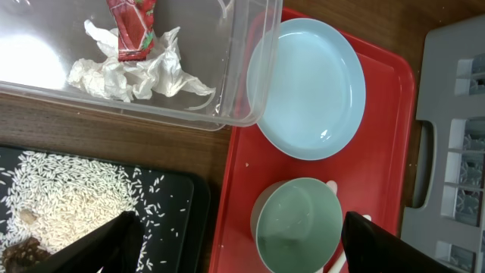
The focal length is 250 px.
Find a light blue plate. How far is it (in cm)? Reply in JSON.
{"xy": [308, 122], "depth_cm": 34.1}
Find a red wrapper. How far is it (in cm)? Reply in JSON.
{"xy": [132, 11], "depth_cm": 22.5}
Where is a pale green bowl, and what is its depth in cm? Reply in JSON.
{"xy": [297, 220], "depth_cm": 33.4}
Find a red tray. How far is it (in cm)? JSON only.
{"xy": [364, 169], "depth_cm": 38.2}
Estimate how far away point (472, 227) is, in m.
0.34
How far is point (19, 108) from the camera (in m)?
0.23
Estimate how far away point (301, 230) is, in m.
0.33
